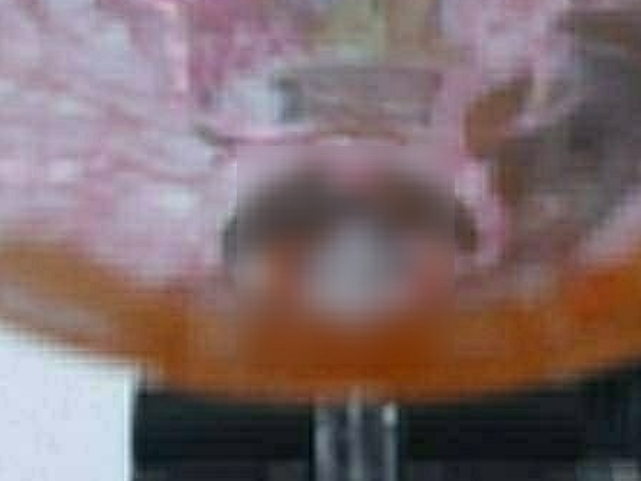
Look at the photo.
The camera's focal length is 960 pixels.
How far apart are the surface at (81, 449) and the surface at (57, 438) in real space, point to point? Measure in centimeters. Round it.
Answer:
2 cm
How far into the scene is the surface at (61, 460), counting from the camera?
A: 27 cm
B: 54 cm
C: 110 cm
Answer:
B
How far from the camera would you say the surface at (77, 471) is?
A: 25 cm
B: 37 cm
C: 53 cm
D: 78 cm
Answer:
C
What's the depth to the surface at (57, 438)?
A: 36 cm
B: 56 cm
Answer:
B
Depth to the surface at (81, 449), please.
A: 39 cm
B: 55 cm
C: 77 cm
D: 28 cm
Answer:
B
